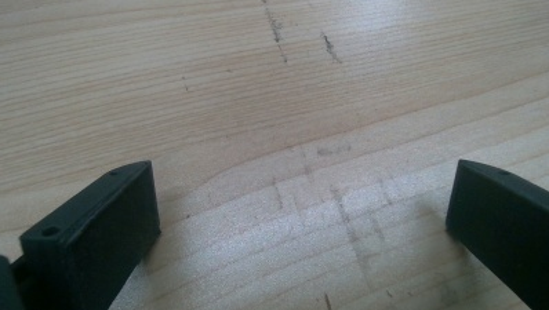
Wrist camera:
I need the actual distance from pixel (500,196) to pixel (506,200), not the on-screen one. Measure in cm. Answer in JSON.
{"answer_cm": 0.2}
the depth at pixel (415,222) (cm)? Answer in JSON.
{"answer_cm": 9.8}
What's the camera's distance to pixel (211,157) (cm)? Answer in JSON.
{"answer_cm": 10.8}
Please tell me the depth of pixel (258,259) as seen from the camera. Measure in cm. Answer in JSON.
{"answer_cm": 9.2}
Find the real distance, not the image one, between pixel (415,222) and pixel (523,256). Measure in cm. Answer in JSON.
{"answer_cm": 3.3}
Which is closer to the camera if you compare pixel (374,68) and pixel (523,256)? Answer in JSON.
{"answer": "pixel (523,256)"}
